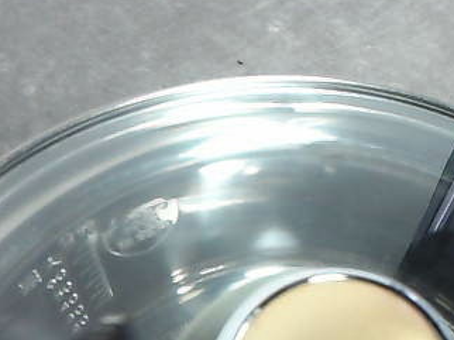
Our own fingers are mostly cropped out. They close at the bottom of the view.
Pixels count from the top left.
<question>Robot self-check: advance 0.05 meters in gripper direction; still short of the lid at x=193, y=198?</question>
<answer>yes</answer>
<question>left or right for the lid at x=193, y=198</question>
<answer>left</answer>
